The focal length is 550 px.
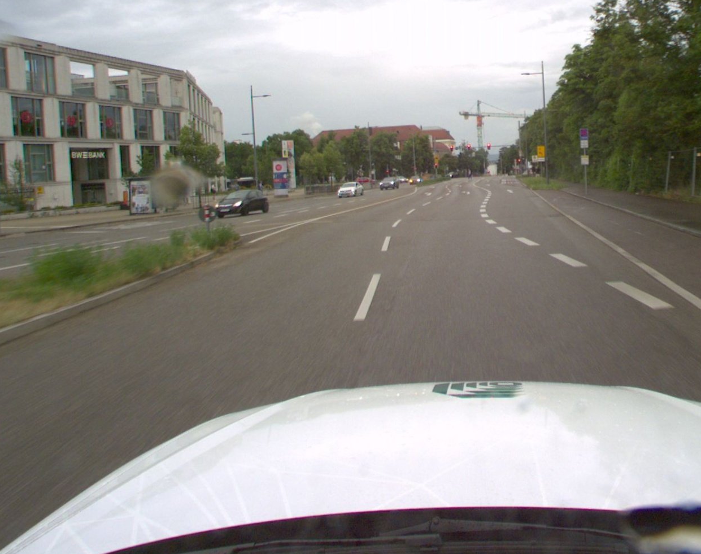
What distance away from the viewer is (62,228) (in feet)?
97.4

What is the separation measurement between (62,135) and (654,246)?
57.8 metres

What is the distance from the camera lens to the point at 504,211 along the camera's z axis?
21.2 metres

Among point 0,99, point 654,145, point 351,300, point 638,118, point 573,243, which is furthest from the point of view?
point 0,99

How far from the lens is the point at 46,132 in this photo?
5441 centimetres

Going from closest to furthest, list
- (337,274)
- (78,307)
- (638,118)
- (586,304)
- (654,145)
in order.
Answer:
(586,304)
(78,307)
(337,274)
(638,118)
(654,145)

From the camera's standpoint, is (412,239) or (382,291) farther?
(412,239)

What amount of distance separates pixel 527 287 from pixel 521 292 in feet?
0.95

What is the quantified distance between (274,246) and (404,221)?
6.68 metres

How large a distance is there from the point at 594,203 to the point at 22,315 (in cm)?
2072

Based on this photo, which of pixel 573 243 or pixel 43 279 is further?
pixel 573 243

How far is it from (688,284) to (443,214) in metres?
15.2

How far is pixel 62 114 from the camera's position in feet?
183

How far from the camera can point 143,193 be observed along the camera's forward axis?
37960mm

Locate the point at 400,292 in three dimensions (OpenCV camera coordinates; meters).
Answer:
(0.74, 0.20, 7.55)

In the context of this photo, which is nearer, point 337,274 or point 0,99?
point 337,274

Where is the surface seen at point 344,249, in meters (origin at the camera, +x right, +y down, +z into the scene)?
(-0.02, -0.60, 12.47)

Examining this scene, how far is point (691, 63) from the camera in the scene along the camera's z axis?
1725cm

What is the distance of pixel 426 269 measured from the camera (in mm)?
9210

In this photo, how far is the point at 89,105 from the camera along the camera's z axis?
190 ft

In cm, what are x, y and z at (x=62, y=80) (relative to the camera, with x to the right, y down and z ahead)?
(-2576, -1823, 5511)

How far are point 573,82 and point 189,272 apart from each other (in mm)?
38727

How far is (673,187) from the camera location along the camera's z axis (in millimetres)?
21977
